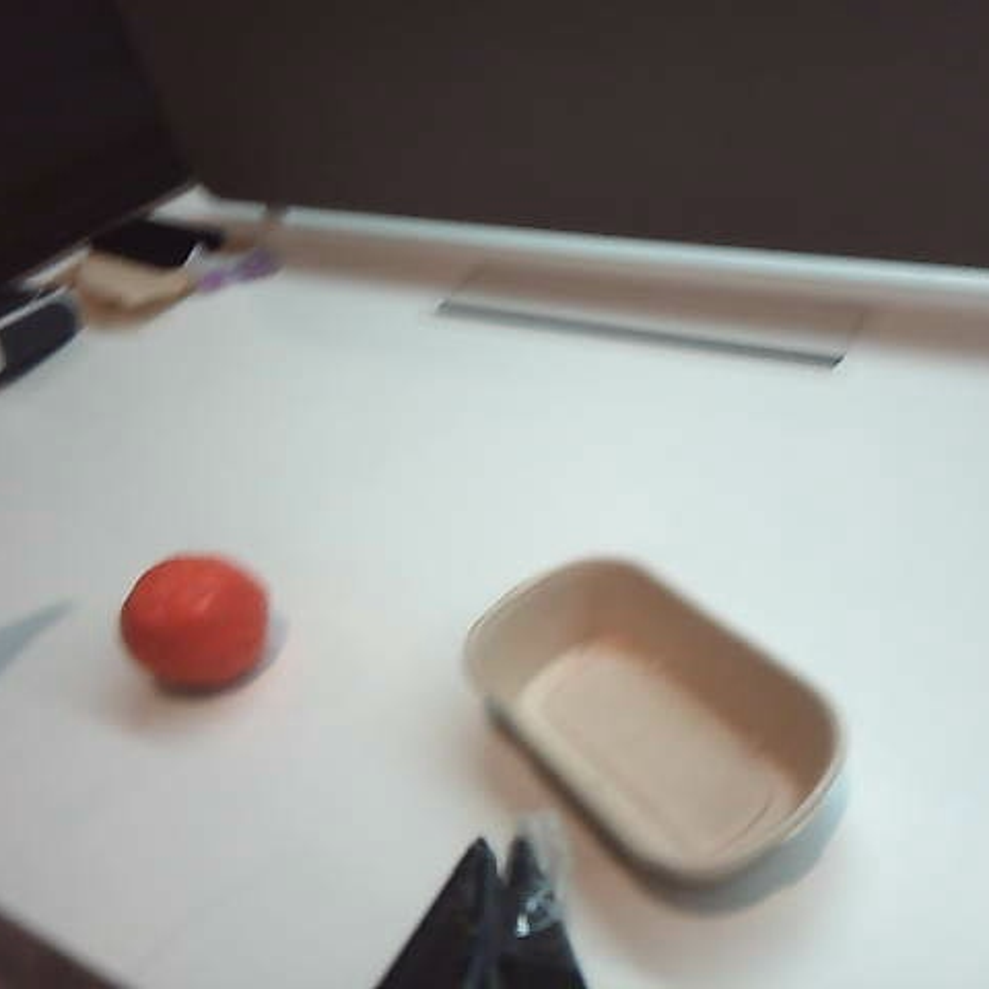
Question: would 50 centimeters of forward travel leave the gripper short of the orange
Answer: no

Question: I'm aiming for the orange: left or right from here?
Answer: The orange is positioned to the gripper's left.

